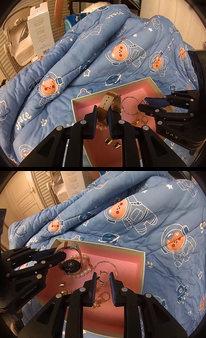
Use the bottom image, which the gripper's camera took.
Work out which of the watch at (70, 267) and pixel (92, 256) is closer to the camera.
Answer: the watch at (70, 267)
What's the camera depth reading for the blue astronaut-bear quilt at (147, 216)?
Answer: approximately 0.119 metres
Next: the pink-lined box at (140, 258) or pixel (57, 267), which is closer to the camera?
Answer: the pink-lined box at (140, 258)
